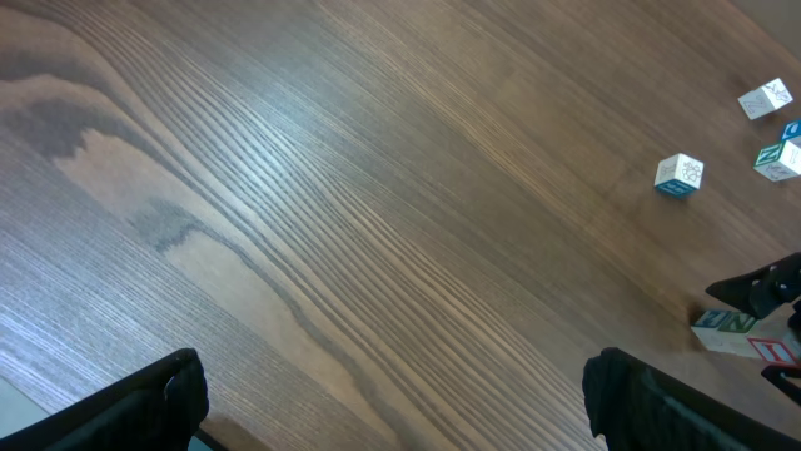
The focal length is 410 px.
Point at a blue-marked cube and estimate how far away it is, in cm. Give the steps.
Pixel: (680, 171)
Edge pixels: (675, 195), (683, 155)
Apparent span = sqrt((683 - 675)**2 + (195 - 155)**2) = 41 px
Physical span ~ 4.4 cm
Depth = focal length * physical span / apparent span = 410 * 4.4 / 41 = 44.0 cm
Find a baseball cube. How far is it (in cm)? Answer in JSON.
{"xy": [766, 99], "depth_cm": 45.7}
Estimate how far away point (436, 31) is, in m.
0.43
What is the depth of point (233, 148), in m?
0.38
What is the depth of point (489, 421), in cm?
37.0
